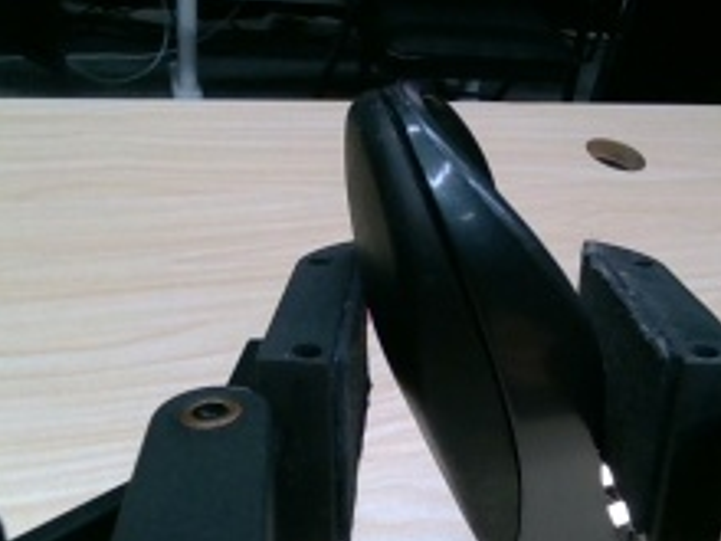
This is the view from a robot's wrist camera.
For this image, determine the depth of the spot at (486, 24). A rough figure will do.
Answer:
132 centimeters
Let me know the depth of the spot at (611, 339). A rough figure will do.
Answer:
9 centimeters
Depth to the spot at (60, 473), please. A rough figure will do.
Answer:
28 centimeters
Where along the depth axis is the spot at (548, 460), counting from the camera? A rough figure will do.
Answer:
9 centimeters
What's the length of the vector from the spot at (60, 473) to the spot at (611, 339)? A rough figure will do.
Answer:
25 centimeters
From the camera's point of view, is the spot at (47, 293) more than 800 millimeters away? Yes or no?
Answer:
no
